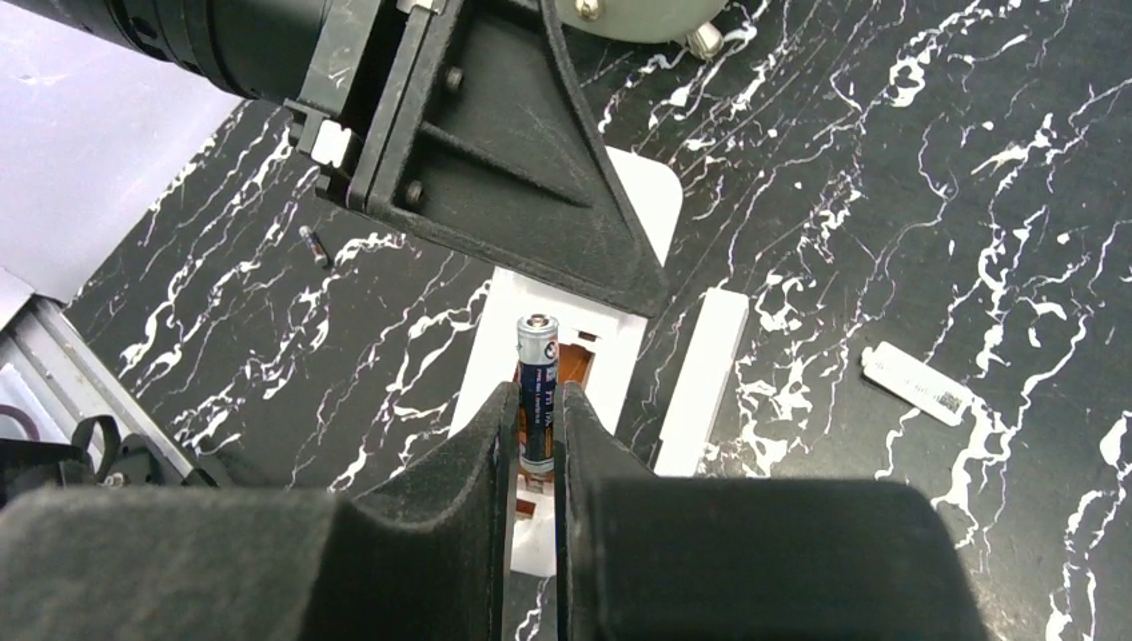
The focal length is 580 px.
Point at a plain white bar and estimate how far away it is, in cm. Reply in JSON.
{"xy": [709, 361], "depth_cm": 34.6}
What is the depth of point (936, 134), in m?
0.388
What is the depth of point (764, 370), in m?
0.363
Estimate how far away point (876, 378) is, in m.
0.338
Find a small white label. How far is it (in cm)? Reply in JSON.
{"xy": [897, 373], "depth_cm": 33.7}
